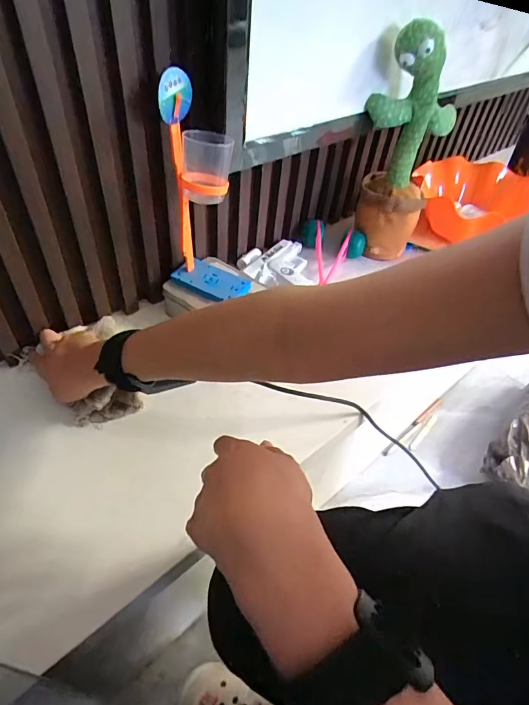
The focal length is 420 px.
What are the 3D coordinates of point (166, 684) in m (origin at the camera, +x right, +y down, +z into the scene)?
(-0.128, 0.433, 0.549)

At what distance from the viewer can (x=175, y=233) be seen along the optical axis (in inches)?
22.92

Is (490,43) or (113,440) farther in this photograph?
(490,43)

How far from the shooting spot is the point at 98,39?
38.1cm

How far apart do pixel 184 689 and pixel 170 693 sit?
19mm

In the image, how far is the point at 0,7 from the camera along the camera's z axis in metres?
0.323

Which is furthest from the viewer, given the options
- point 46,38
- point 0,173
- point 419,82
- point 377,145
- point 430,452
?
point 430,452

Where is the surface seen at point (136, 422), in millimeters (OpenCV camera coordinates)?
(-143, 79, 471)

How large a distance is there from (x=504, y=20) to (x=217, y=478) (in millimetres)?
812

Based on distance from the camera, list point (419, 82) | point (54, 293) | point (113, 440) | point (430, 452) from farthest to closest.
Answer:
1. point (430, 452)
2. point (419, 82)
3. point (54, 293)
4. point (113, 440)

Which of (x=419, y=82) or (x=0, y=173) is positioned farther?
(x=419, y=82)

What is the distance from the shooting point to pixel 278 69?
0.653 metres

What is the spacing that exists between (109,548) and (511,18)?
3.002 feet

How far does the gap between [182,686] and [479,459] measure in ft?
2.072

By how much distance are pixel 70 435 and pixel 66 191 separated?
0.863 feet

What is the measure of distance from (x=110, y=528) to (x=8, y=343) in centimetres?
26.1

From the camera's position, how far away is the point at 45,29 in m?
0.347

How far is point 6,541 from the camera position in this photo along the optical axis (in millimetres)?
374

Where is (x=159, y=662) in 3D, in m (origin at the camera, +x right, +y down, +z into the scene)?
(-0.141, 0.414, 0.564)

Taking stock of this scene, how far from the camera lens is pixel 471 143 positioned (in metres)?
0.951

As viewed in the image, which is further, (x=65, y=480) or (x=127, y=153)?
(x=127, y=153)

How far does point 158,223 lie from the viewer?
559mm

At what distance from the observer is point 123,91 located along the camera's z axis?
1.371 ft
